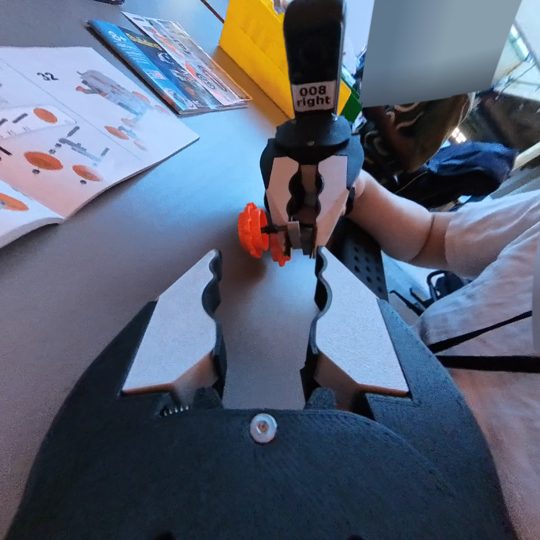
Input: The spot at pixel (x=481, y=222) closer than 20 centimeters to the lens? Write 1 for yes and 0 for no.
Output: 0
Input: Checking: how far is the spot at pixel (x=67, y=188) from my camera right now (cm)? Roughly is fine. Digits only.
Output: 14
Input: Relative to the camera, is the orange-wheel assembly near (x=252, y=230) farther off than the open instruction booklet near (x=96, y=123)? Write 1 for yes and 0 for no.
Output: 0
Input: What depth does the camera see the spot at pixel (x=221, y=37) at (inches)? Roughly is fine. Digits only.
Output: 18
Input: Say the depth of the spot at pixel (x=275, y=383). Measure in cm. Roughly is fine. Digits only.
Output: 17
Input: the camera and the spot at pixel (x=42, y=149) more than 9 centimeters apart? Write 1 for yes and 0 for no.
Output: 1
